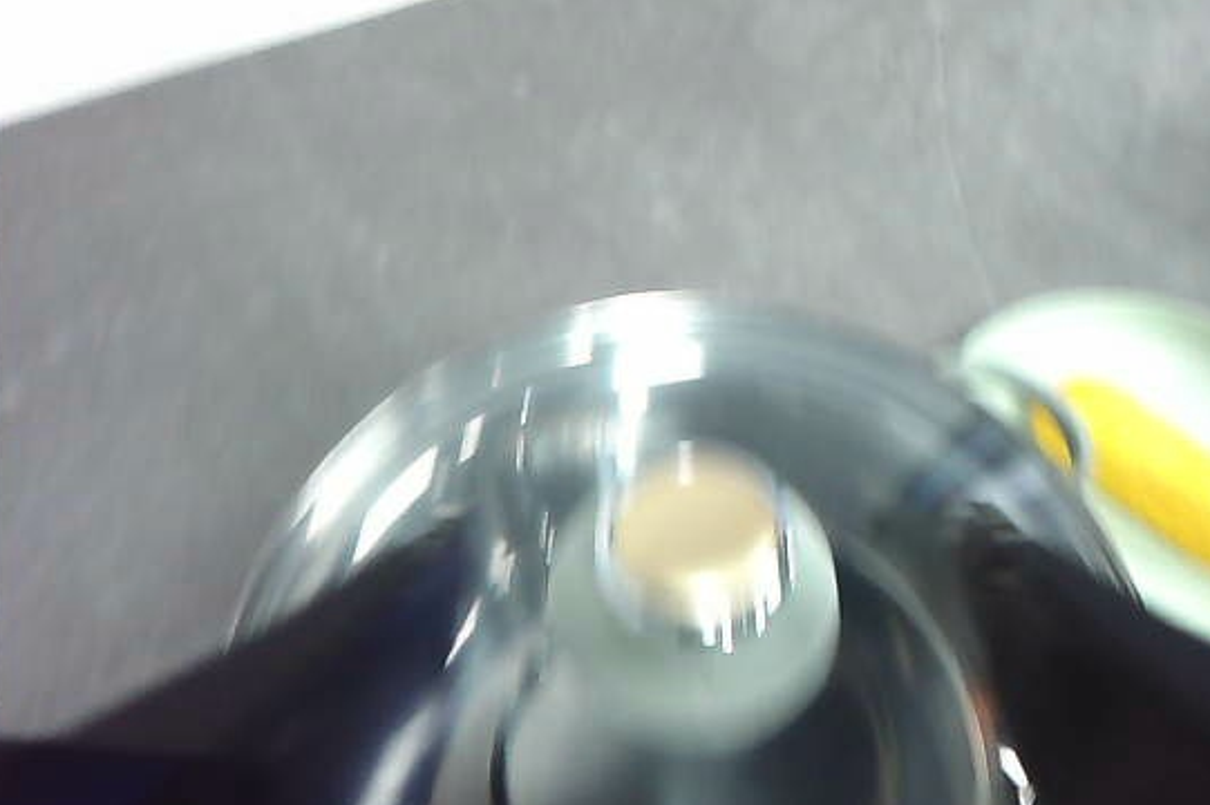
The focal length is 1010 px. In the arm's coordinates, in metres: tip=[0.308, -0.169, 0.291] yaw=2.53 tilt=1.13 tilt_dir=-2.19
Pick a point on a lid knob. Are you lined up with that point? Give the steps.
Lid knob: pixel (694, 584)
Going straight down, the gripper lands: below the image
Gap right in the image ≈ -0.003 m
Gap up in the image ≈ 0.039 m
Image right, in the arm's axes = (cos(yaw), sin(yaw)) = (cos(2.53), sin(2.53)) = (-0.819, 0.574)
Image up, in the arm's axes = (-sin(yaw), cos(yaw)) = (-0.574, -0.819)
Move = gap right × image right + gap up × image up = -0.003 × (-0.819, 0.574) + 0.039 × (-0.574, -0.819) = (-0.020, -0.034) m
New position = tip + move = (0.308, -0.169) + (-0.020, -0.034) = (0.288, -0.203) m
Length of the move = √((-0.020)² + (-0.034)²) = 0.039 m
Lined up (within 0.02 m)? 0.039 ≥ 0.02, so no
